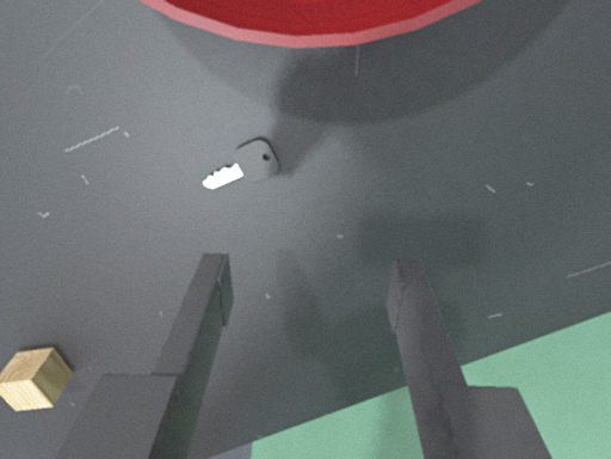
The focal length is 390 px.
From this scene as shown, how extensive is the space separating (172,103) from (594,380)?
0.592 meters

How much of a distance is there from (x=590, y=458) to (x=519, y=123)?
0.458 m

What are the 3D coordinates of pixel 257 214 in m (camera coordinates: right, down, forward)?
(-0.028, -0.009, 0.223)

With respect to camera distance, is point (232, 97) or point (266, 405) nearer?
point (232, 97)

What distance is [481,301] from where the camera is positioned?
25.5 cm

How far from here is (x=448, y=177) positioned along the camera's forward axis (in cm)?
20.9

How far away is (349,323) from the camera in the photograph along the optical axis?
10.51 inches

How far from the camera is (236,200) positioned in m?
0.218

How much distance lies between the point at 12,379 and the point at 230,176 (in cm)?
21.1

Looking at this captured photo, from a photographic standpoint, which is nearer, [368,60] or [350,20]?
[350,20]

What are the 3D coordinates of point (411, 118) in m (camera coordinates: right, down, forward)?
(0.052, -0.054, 0.193)

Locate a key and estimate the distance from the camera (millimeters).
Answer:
[247,164], 203 millimeters

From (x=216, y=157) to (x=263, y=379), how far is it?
0.180 metres

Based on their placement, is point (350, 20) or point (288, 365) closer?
point (350, 20)

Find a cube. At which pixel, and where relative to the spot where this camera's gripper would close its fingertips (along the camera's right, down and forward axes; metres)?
(34, 379), offset (-0.184, 0.081, 0.110)

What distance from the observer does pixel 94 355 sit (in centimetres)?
28.8

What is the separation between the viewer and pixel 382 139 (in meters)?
0.199

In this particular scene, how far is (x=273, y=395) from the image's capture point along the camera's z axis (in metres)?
0.309

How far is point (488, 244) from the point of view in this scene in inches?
9.11
